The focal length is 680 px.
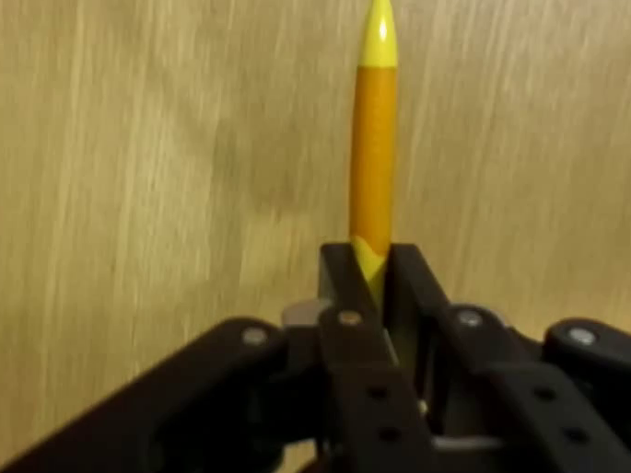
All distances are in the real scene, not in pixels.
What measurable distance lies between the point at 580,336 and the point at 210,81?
16.1 centimetres

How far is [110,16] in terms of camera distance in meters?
0.231

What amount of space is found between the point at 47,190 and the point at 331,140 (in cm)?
10.7

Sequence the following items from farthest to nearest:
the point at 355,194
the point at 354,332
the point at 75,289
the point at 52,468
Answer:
the point at 75,289 → the point at 355,194 → the point at 354,332 → the point at 52,468

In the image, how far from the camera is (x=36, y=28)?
22.7 centimetres

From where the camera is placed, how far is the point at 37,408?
26.0cm

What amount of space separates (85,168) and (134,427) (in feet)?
0.546

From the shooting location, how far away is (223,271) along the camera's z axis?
258mm

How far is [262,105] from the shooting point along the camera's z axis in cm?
24.6

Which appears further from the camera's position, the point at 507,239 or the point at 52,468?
the point at 507,239

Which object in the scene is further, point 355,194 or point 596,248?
point 596,248

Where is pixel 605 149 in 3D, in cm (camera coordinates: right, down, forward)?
(10.6, -3.2, 26.2)

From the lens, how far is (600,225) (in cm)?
26.8

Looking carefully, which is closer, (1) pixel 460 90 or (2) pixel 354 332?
(2) pixel 354 332

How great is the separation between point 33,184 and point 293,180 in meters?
0.096

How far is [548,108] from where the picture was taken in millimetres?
257

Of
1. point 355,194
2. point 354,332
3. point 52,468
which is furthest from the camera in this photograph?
point 355,194

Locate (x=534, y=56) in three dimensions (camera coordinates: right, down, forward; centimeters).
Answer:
(7.9, -6.5, 25.2)

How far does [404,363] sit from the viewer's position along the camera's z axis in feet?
0.485

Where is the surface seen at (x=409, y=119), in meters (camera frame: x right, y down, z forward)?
(0.034, -0.043, 0.253)

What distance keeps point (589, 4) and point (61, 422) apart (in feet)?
0.831

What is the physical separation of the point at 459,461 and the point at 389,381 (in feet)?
0.047

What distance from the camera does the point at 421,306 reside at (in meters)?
0.140
